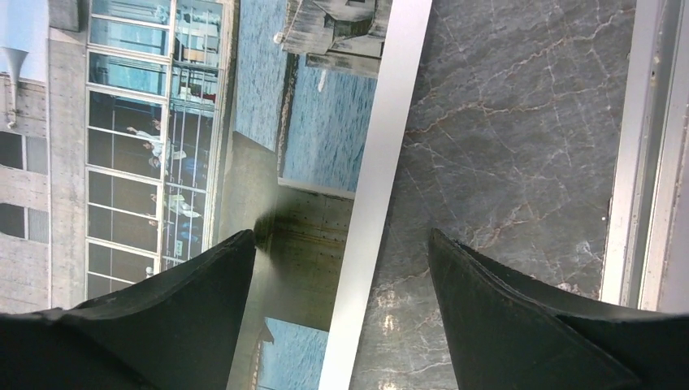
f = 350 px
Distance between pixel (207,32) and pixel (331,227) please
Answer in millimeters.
Approximately 95 mm.

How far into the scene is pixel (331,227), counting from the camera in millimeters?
Approximately 154 mm.

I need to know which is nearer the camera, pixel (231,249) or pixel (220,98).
Pixel (231,249).

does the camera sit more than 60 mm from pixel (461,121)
Yep.

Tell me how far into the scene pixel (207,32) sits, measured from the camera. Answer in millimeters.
Approximately 142 mm.

